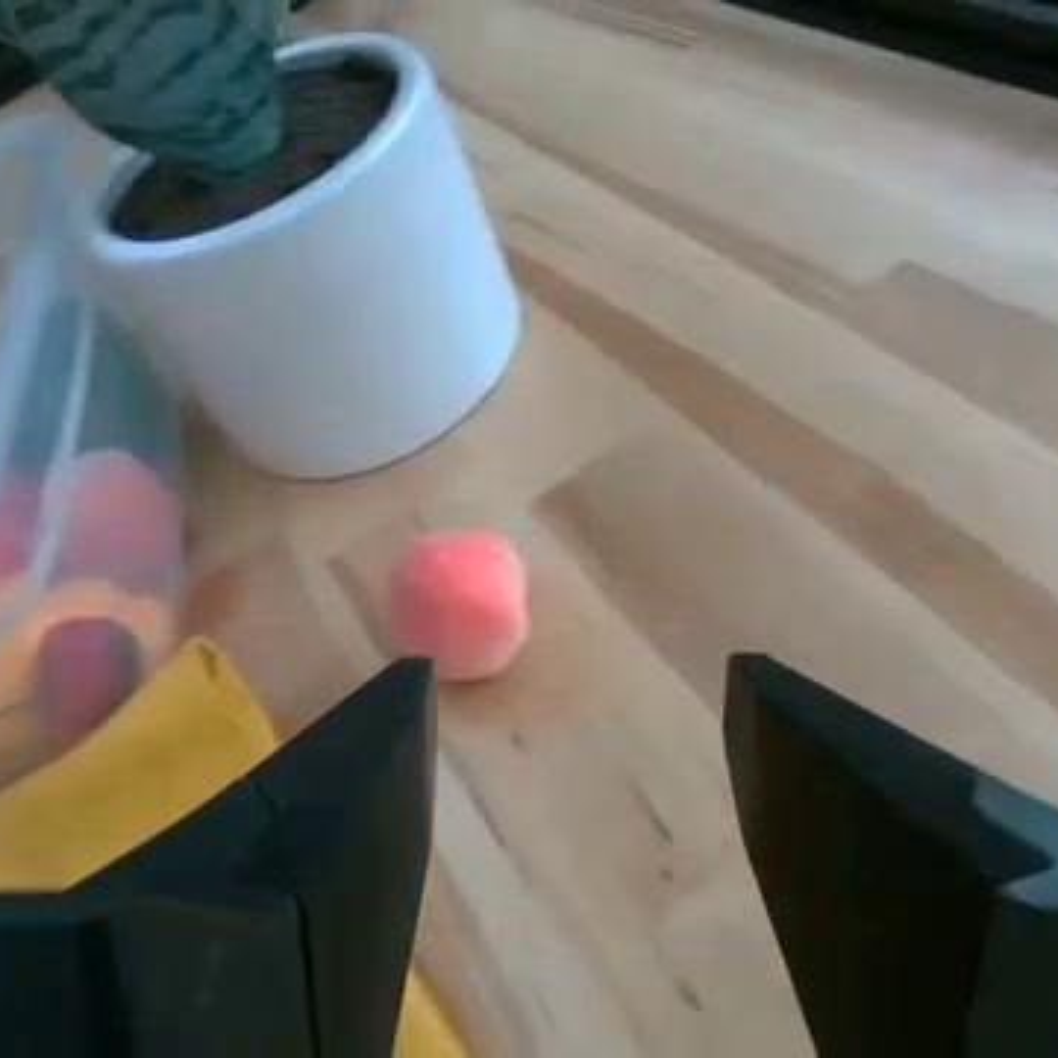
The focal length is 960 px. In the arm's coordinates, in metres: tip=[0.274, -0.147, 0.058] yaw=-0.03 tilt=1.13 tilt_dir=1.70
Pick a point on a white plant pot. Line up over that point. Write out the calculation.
White plant pot: at (330, 310)
Where the gripper would land: (699, 914)
Error right in the image: about -0.058 m
Error up in the image: about 0.122 m
Image right, in the arm's axes = (cos(yaw), sin(yaw)) = (cos(-0.03), sin(-0.03)) = (1.000, -0.030)
Image up, in the arm's axes = (-sin(yaw), cos(yaw)) = (0.030, 1.000)
Move = error right * image right + error up * image up = -0.058 * (1.000, -0.030) + 0.122 * (0.030, 1.000) = (-0.054, 0.124) m
New position = tip + move = (0.274, -0.147) + (-0.054, 0.124) = (0.220, -0.023) m
Distance to move = sqrt((-0.054)^2 + 0.124^2) = 0.135 m
Lined up before the move (within 0.02 m)? 0.135 >= 0.02, so no
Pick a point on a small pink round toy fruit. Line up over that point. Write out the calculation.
Small pink round toy fruit: at (456, 586)
Where the gripper would land: (699, 914)
Error right in the image: about -0.036 m
Error up in the image: about 0.060 m
Image right, in the arm's axes = (cos(yaw), sin(yaw)) = (cos(-0.03), sin(-0.03)) = (1.000, -0.030)
Image up, in the arm's axes = (-sin(yaw), cos(yaw)) = (0.030, 1.000)
Move = error right * image right + error up * image up = -0.036 * (1.000, -0.030) + 0.060 * (0.030, 1.000) = (-0.034, 0.061) m
New position = tip + move = (0.274, -0.147) + (-0.034, 0.061) = (0.240, -0.086) m
Distance to move = sqrt((-0.034)^2 + 0.061^2) = 0.070 m
Lined up before the move (within 0.02 m)? 0.070 >= 0.02, so no
